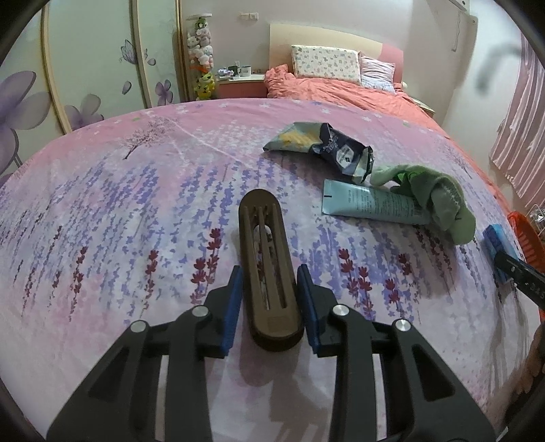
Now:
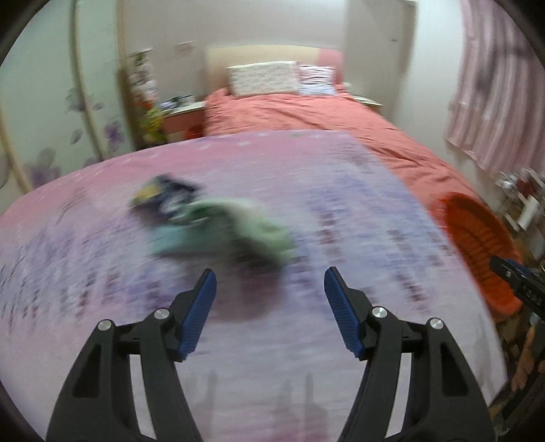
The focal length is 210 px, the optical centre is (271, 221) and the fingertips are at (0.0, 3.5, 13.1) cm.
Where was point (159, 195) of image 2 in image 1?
[324, 145]
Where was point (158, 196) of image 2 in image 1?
[321, 145]
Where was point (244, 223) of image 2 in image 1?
[460, 197]
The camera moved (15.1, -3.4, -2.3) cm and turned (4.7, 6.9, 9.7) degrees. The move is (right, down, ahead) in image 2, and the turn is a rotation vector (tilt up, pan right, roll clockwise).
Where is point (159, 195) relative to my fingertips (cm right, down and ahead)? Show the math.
Same point in image 1: (324, 145)
Lens distortion: too large to triangulate
Estimated depth: about 22.3 cm
Right of the camera: about -13.2 cm
Down from the camera: about -3.1 cm
Offset = (right, down, depth) - fingertips = (-13.2, -3.1, 22.3) - (0.0, 3.5, 13.1) = (-13.2, -6.6, 9.2) cm
Between the fingers? no
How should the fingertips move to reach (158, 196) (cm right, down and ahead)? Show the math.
Same point in image 1: (321, 145)
Lens distortion: too large to triangulate
Estimated depth: about 22.2 cm
Right of the camera: about -13.4 cm
Down from the camera: about -3.0 cm
Offset = (right, down, depth) - fingertips = (-13.4, -3.0, 22.2) - (0.0, 3.5, 13.1) = (-13.4, -6.5, 9.1) cm
Between the fingers? no
